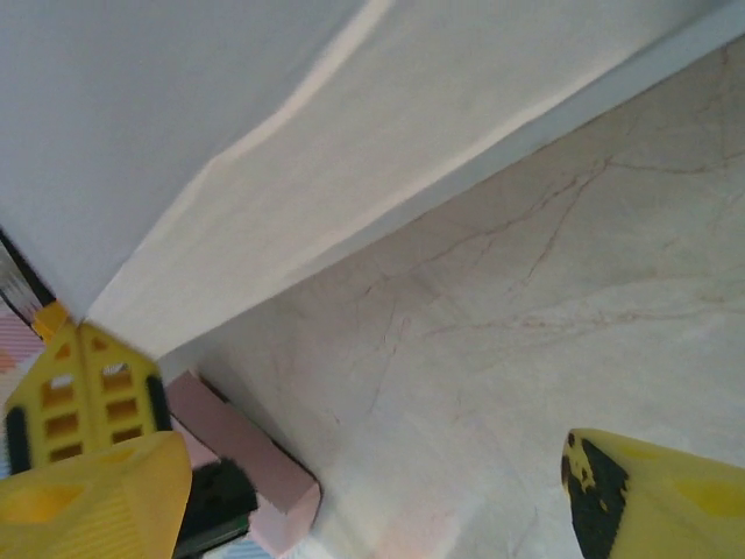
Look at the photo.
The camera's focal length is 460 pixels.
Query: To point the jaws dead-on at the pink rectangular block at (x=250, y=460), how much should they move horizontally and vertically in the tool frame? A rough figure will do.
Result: 8 centimeters to the left, then 18 centimeters down
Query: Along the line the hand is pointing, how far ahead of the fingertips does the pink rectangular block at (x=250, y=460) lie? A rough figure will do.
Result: About 17 centimeters
